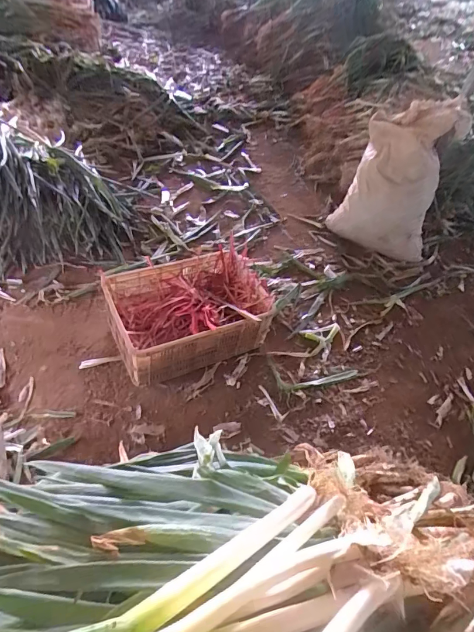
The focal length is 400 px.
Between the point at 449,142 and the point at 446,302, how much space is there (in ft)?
2.62

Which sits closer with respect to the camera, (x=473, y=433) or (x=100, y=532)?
(x=100, y=532)

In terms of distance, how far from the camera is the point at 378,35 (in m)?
2.25

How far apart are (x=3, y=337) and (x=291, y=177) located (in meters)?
1.87

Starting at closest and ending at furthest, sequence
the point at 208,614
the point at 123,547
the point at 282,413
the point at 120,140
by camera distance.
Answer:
the point at 208,614 < the point at 123,547 < the point at 282,413 < the point at 120,140

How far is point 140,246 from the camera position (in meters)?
1.96

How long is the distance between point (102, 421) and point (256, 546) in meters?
1.05

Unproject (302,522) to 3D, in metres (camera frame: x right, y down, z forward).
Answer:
(0.090, 0.282, 0.545)

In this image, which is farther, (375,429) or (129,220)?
(129,220)

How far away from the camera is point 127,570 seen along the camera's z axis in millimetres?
469

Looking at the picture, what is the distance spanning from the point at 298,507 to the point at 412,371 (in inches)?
52.79

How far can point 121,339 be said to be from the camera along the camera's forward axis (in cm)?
147.9

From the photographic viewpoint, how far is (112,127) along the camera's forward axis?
2.41m

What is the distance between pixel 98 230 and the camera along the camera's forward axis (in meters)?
2.02

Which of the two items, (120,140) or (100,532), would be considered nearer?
(100,532)

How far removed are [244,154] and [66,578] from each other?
8.146 ft

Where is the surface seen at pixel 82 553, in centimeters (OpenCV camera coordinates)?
(-18.3, 28.0, 47.2)

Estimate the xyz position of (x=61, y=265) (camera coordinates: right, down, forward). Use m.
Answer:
(-0.818, -0.233, 1.862)

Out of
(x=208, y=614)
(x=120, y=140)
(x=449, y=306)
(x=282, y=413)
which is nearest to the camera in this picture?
(x=208, y=614)

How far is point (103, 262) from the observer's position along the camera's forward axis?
191.1cm

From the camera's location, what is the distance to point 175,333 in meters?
1.56

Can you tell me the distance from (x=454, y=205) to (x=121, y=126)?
198.3cm

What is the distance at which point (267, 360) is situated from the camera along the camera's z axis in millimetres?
1680
